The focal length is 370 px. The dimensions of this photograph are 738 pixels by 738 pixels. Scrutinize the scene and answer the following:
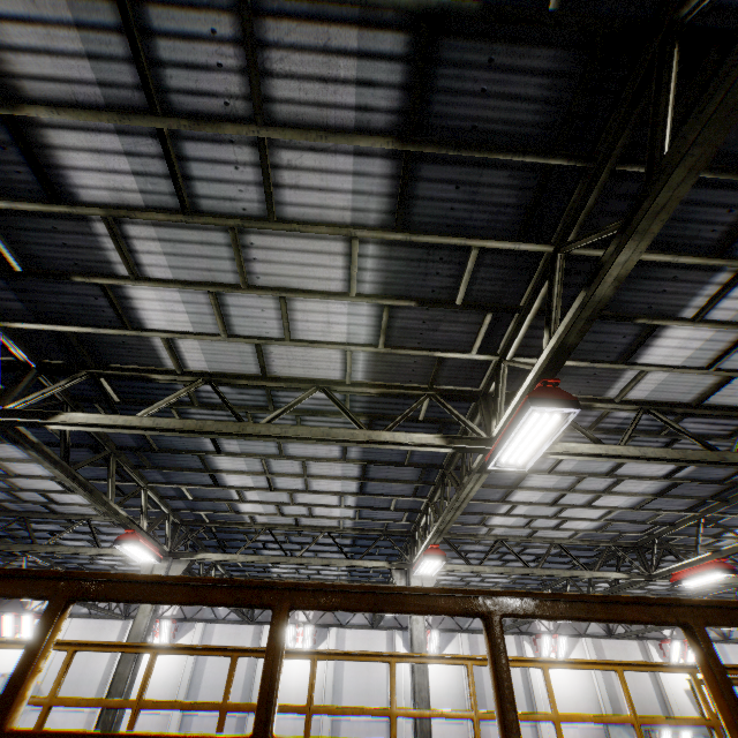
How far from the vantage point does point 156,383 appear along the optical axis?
21.6ft

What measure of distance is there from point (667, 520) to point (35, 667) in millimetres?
14322

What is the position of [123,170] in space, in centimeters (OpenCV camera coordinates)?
(-256, -208, 386)

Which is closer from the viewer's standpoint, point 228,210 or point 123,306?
point 228,210

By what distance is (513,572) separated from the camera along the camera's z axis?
11.6 m

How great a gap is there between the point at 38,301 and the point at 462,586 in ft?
64.3

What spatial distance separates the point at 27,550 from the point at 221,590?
14.0 meters

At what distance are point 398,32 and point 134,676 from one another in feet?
45.5

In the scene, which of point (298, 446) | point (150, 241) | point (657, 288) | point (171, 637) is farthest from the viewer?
point (171, 637)

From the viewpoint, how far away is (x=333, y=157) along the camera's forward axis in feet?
12.2

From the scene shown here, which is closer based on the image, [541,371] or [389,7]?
[389,7]

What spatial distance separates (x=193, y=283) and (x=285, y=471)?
5611mm

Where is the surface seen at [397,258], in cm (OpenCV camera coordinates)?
(35, -136, 456)

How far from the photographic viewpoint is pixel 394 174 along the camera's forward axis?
3.82 m

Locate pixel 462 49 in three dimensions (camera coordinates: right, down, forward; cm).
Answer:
(78, -266, 306)

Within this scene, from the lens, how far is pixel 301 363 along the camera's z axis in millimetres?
6086

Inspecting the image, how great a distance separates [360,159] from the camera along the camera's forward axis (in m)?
3.72

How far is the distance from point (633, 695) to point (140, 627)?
2762 centimetres

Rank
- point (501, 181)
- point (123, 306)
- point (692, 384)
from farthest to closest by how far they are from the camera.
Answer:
point (692, 384)
point (123, 306)
point (501, 181)

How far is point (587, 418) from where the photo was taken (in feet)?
23.1

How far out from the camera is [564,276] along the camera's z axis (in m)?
4.69

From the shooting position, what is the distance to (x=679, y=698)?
21797 millimetres

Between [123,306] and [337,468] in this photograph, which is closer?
[123,306]
